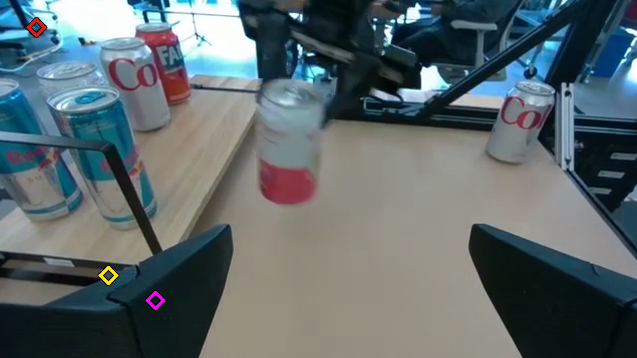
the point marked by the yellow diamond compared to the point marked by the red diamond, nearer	point marked by the yellow diamond
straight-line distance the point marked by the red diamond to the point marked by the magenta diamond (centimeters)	518.5
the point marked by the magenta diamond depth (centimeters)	6.7
